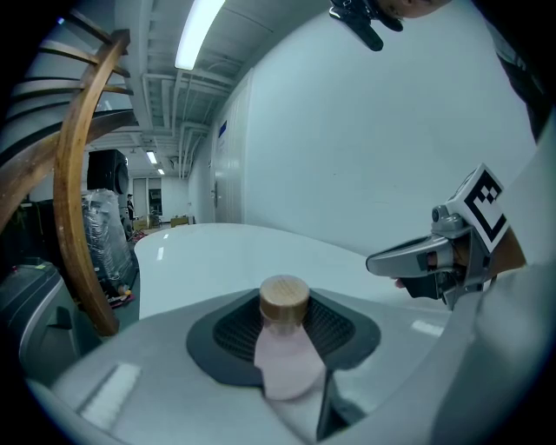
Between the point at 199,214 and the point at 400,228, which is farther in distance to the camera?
the point at 199,214

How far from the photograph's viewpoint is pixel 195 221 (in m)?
3.598

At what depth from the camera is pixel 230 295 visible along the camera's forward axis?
0.202 metres

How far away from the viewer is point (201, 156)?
2.204 metres

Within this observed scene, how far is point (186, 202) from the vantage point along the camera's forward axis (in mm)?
3492

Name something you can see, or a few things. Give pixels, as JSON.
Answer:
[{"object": "small pale pink bottle", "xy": [287, 361]}]

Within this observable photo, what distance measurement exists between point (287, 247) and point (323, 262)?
5.19 inches

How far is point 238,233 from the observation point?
0.567 metres

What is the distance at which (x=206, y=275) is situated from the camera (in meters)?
0.250

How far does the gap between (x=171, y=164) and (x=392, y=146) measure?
4.711m

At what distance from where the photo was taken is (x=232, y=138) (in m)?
1.029

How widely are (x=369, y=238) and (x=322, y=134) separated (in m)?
0.403

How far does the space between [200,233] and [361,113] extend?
77.6cm

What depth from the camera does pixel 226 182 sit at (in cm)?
121.0

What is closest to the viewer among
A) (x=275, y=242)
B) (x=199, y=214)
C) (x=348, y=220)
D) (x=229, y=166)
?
(x=348, y=220)

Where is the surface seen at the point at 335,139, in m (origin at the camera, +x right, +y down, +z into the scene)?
(0.192, -0.297, 0.393)

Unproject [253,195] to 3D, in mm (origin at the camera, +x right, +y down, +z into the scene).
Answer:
(-176, -185, 827)

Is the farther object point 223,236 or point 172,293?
point 223,236
